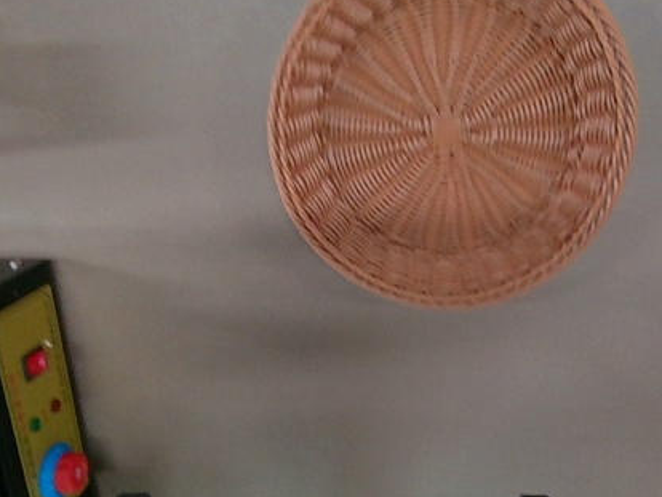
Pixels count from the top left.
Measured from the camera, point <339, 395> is 63.6 cm away.
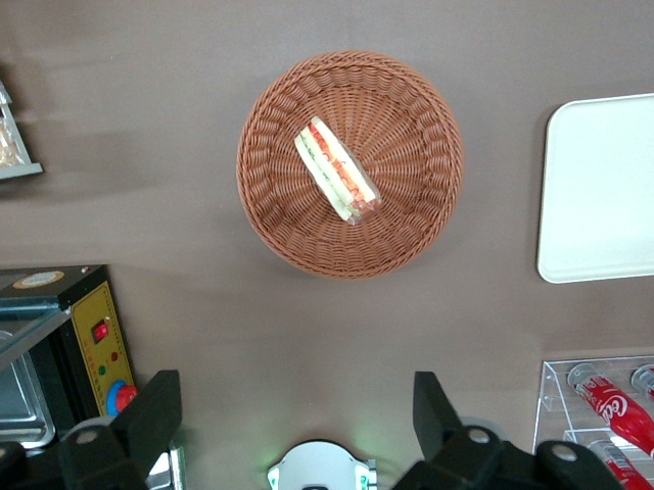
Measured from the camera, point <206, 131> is 55.1 cm away.
